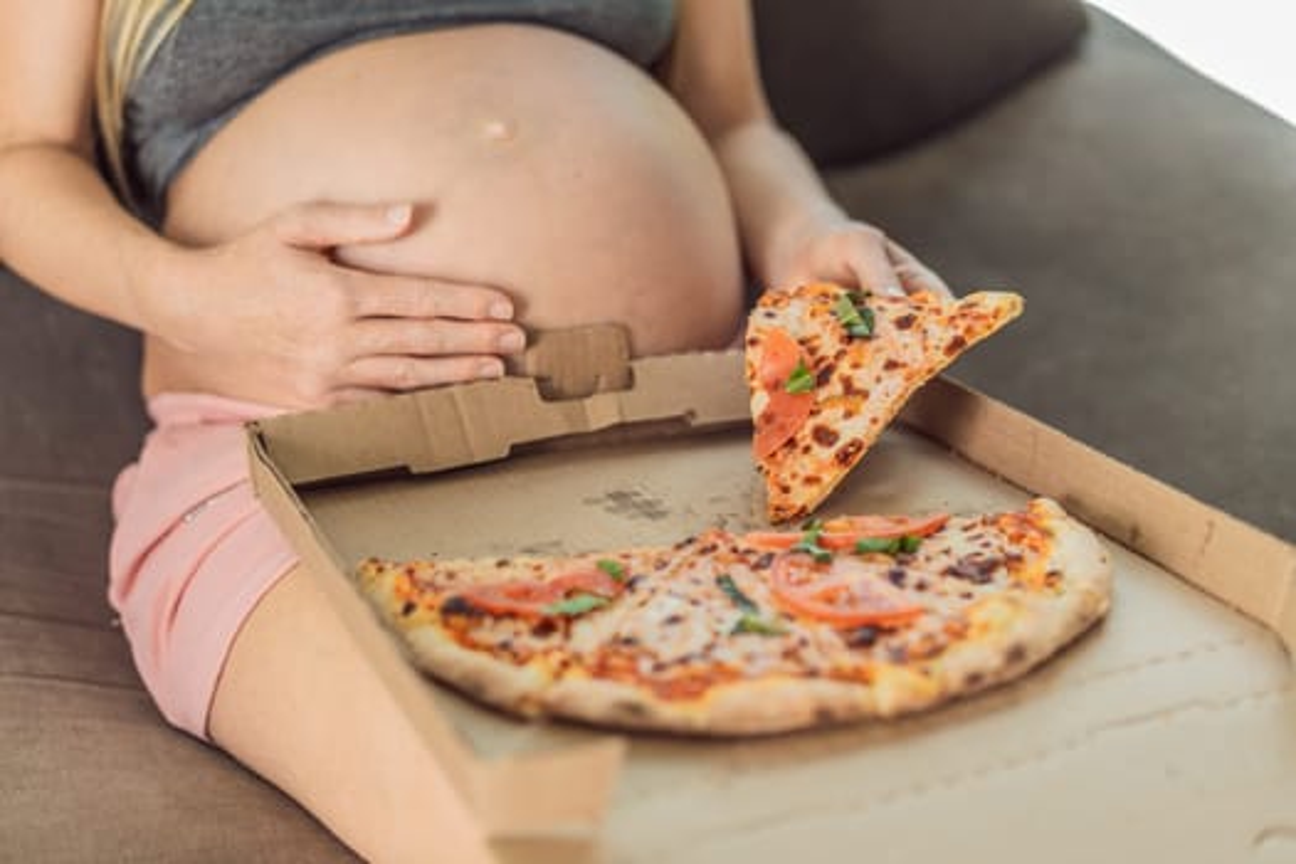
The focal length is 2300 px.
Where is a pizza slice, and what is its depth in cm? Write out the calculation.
Pixel: (845, 376)
Edges: (754, 450), (1008, 292)
Apparent span = sqrt((1008 - 754)^2 + (450 - 292)^2) = 299 px
Physical span ≈ 13.7 cm
Distance = focal length * physical span / apparent span = 2300 * 13.7 / 299 = 105.4 cm
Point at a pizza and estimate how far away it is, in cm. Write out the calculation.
Pixel: (756, 618)
Edges: (401, 640), (1104, 596)
Apparent span = sqrt((1104 - 401)^2 + (640 - 596)^2) = 704 px
Physical span ≈ 27.3 cm
Distance = focal length * physical span / apparent span = 2300 * 27.3 / 704 = 89.2 cm
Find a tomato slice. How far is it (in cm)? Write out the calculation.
Pixel: (539, 593)
Edges: (467, 601), (620, 583)
Apparent span = sqrt((620 - 467)^2 + (601 - 583)^2) = 154 px
Physical span ≈ 6.1 cm
Distance = focal length * physical span / apparent span = 2300 * 6.1 / 154 = 91.1 cm
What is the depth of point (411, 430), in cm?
105.4
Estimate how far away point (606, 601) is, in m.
0.912
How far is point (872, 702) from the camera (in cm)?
84.3
